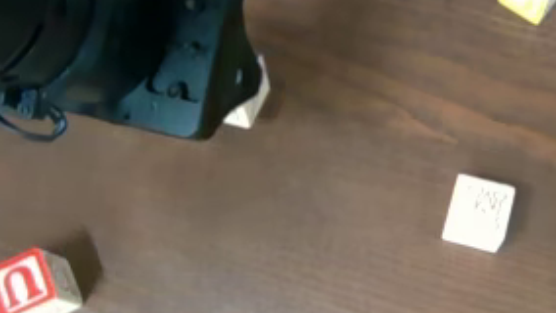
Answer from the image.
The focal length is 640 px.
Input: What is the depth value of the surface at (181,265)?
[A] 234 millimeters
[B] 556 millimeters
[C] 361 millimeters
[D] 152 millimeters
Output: [C] 361 millimeters
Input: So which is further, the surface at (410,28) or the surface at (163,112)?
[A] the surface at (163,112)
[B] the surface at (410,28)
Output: [B] the surface at (410,28)
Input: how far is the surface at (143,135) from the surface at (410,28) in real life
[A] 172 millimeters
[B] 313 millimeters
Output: [A] 172 millimeters
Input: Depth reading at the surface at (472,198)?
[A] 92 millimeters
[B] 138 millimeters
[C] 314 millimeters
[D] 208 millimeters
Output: [C] 314 millimeters
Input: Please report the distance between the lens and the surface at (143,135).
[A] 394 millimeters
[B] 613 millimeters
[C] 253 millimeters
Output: [A] 394 millimeters
